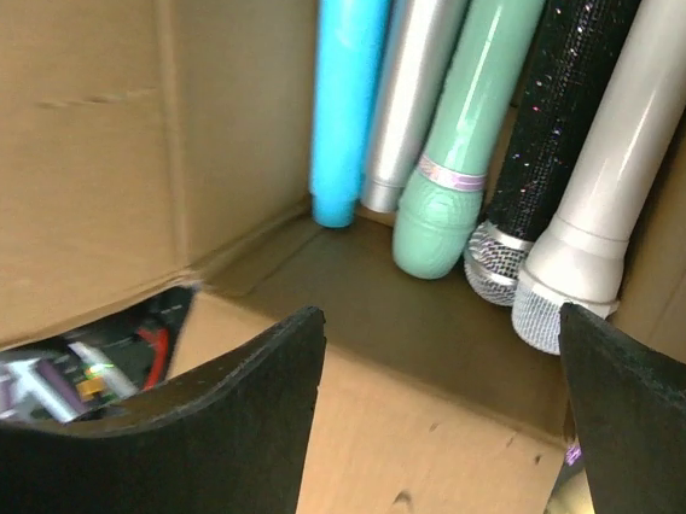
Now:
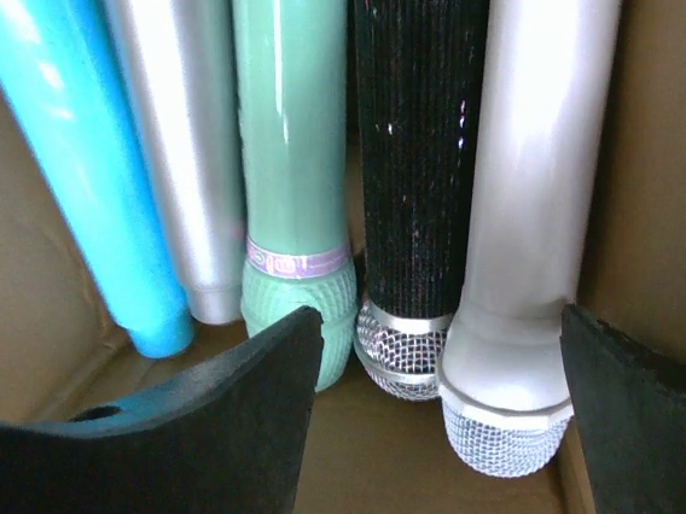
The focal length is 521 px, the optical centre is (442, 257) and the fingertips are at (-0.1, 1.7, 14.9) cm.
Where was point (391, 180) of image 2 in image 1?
[532, 137]
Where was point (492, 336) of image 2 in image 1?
[569, 241]
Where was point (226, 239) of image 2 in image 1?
[408, 150]
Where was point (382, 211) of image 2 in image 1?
[518, 156]
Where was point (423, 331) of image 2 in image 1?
[516, 247]
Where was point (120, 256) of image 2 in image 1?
[335, 141]
